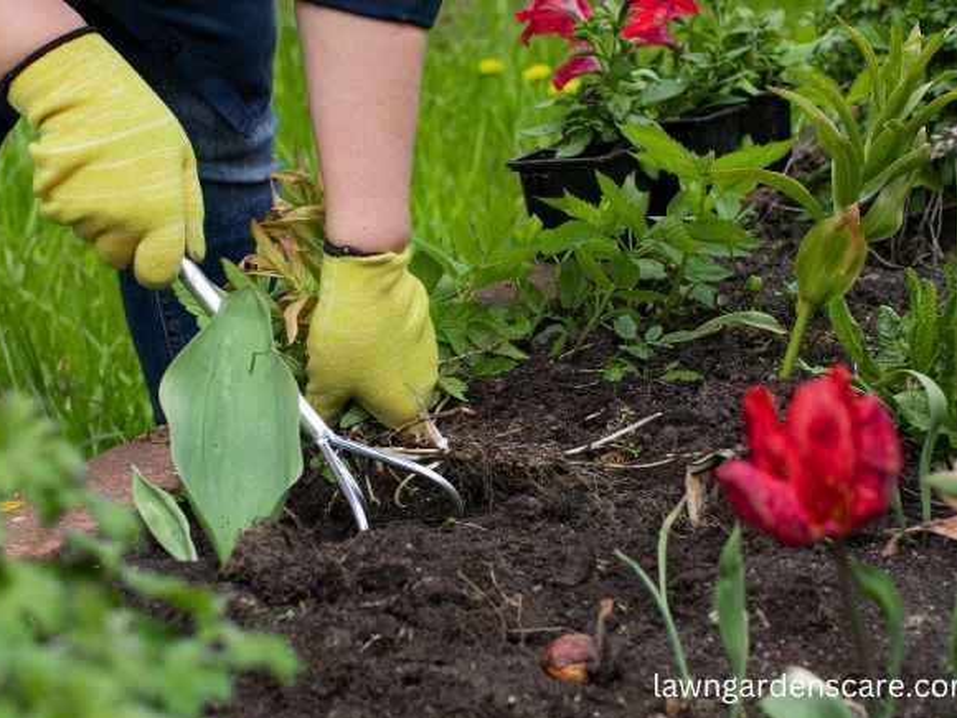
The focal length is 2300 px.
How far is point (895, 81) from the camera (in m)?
1.59
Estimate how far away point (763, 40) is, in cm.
185.8
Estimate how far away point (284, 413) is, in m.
1.41
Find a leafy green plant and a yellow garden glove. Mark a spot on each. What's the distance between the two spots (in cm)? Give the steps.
Leafy green plant: pixel (860, 164), depth: about 150.6 cm
Yellow garden glove: pixel (109, 159), depth: about 152.4 cm
Difference across the image: about 49.5 cm
Depth difference = 152.4 - 150.6 = 1.8 cm
Straight-line distance = sqrt(difference across the image^2 + depth difference^2) = sqrt(49.5^2 + 1.8^2) = 49.5 cm
